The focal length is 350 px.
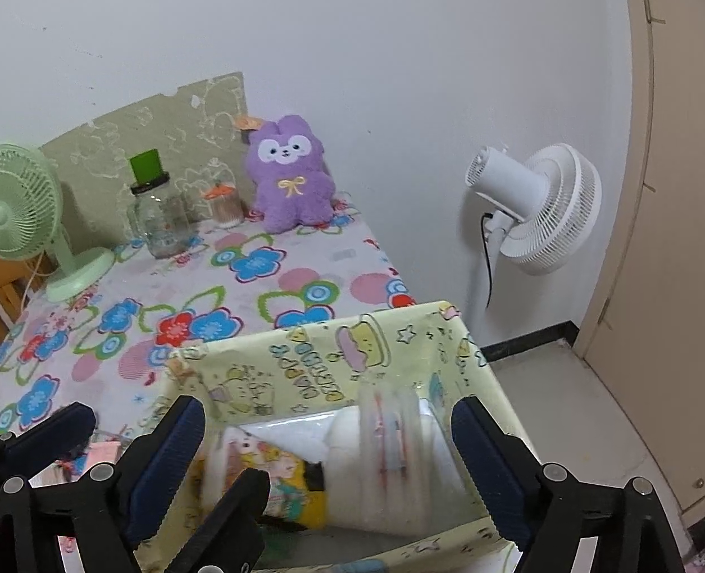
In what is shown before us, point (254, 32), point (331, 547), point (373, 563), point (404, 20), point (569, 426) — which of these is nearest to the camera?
point (373, 563)

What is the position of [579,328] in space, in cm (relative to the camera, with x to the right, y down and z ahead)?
(91.0, 15.3, 116.1)

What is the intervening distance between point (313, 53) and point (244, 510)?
69.2cm

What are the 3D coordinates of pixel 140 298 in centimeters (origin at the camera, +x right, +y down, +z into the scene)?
(-32.0, 1.4, 45.4)

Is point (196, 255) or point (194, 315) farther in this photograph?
point (196, 255)

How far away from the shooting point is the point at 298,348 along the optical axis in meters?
0.226

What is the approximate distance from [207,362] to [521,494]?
0.207m

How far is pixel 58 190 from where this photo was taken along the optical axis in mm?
392

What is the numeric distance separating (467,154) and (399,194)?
19.4 centimetres

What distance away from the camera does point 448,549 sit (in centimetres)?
10.6

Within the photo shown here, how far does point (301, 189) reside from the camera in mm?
552

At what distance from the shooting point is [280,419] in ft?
0.843

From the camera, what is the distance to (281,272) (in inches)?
18.44

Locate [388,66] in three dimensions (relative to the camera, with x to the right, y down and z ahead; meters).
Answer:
(0.079, -0.441, 0.590)

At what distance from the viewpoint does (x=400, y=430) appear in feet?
0.707

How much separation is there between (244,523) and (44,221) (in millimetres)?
588

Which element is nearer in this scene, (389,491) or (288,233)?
(389,491)

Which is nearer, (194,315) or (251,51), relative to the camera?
(194,315)

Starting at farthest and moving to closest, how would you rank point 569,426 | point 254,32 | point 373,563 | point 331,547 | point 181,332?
point 569,426
point 254,32
point 181,332
point 331,547
point 373,563

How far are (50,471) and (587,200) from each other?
86.2cm

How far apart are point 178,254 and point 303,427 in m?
0.436

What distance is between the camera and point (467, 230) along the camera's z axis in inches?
33.33

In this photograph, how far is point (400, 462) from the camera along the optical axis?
201mm
